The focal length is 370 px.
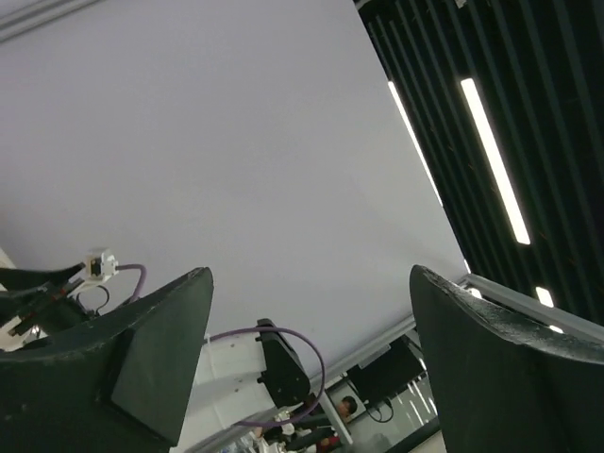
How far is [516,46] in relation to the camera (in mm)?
1577

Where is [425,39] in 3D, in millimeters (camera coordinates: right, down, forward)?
(627, -996, 1938)

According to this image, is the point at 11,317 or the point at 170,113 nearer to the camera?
the point at 11,317

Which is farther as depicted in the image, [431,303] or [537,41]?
[537,41]

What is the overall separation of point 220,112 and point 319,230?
0.358 m

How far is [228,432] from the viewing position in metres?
0.890

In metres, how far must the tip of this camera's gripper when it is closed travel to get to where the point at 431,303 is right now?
0.050

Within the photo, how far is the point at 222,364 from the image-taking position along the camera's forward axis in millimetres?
579

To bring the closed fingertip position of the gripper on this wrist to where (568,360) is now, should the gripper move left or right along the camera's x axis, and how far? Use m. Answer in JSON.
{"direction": "right", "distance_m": 0.040}

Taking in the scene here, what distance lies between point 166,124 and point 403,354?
82.5 cm

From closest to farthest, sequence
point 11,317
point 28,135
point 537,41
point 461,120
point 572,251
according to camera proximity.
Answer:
point 11,317, point 28,135, point 537,41, point 572,251, point 461,120

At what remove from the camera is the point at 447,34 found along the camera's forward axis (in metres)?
1.841

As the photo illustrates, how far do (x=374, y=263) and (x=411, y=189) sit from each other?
213mm

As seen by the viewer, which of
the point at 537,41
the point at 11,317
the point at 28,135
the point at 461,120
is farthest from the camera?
the point at 461,120

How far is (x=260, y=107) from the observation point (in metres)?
0.839

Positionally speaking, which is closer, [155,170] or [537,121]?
[155,170]

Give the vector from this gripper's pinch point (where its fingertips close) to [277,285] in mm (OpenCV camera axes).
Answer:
(-72, 125, 763)

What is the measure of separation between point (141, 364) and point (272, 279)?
825 mm

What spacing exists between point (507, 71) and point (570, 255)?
98.9 centimetres

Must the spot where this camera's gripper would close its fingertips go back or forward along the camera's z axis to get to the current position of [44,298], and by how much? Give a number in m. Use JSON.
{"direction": "forward", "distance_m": 0.330}

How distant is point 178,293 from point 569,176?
208.4 centimetres

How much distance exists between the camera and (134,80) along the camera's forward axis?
77.6 centimetres

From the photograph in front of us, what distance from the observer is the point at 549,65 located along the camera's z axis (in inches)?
60.48

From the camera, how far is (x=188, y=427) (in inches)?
22.81

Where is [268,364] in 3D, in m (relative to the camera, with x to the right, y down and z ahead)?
(-0.061, 0.218, 0.583)

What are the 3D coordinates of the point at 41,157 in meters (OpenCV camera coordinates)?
(-0.553, -0.146, 0.761)

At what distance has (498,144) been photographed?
72.92 inches
